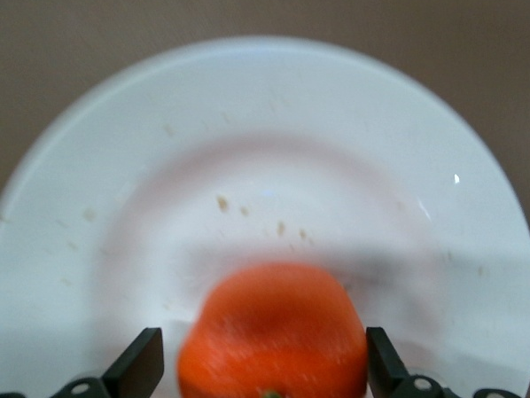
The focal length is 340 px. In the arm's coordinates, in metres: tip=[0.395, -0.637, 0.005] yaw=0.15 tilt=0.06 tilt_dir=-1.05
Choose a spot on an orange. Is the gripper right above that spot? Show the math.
Orange: pixel (270, 330)
Where the gripper would land: (264, 334)
Gap right in the image ≈ 0.005 m
Gap up in the image ≈ 0.025 m
Image right, in the arm's axes = (cos(yaw), sin(yaw)) = (cos(0.15), sin(0.15)) = (0.989, 0.149)
Image up, in the arm's axes = (-sin(yaw), cos(yaw)) = (-0.149, 0.989)
Move = gap right · image right + gap up · image up = 0.005 · (0.989, 0.149) + 0.025 · (-0.149, 0.989) = (0.001, 0.025) m
Goal = tip + move = (0.395, -0.637) + (0.001, 0.025) = (0.396, -0.612) m
Distance to move = √(0.001² + 0.025²) = 0.025 m
Lined up (within 0.02 m)? 0.025 ≥ 0.02, so no
